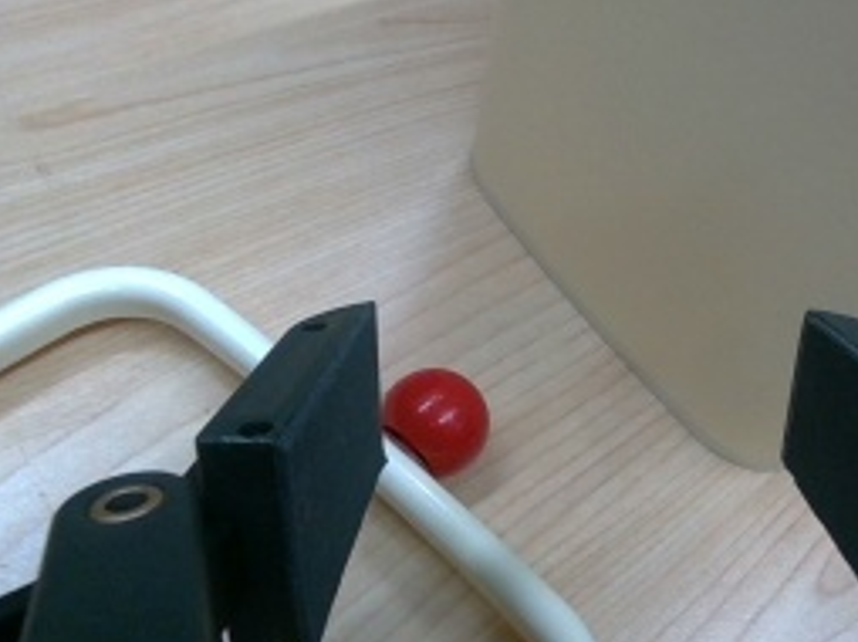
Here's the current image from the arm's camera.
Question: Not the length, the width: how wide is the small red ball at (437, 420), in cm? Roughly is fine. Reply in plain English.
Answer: A grasp on the small red ball at (437, 420) requires a jaw opening of about 2 centimeters.

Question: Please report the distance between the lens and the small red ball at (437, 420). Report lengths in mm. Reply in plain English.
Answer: The depth of the small red ball at (437, 420) is 160 millimeters.

